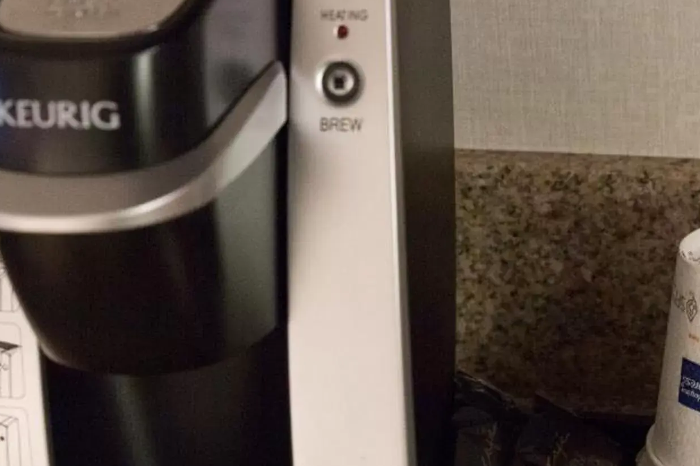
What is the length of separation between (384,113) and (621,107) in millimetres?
305

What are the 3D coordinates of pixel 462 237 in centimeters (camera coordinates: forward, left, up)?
(90, -7, 0)

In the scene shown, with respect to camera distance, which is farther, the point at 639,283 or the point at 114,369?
the point at 639,283

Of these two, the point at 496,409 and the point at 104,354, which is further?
the point at 496,409

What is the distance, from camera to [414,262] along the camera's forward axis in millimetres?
664

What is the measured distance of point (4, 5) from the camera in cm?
56

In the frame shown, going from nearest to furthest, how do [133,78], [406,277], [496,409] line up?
[133,78], [406,277], [496,409]

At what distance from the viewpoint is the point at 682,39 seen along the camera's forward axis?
0.84 meters

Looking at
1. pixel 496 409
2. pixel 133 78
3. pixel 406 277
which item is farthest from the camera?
pixel 496 409

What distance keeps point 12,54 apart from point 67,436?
0.69 ft

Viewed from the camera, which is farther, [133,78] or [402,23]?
[402,23]

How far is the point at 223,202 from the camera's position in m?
0.57

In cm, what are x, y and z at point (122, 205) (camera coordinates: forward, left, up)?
(52, 7, 1)

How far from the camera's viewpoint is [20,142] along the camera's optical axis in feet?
1.75

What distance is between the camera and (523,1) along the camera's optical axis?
2.81 feet

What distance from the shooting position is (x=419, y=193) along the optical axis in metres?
0.68

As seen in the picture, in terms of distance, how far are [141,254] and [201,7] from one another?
0.09 meters

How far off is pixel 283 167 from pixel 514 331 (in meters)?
0.34

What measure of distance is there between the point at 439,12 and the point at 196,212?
8.1 inches

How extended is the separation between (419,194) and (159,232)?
0.16 meters

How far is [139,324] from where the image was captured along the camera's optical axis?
57 cm

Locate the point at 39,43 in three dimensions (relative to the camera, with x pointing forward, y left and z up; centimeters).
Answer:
(53, 10, 6)

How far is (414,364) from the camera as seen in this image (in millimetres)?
665
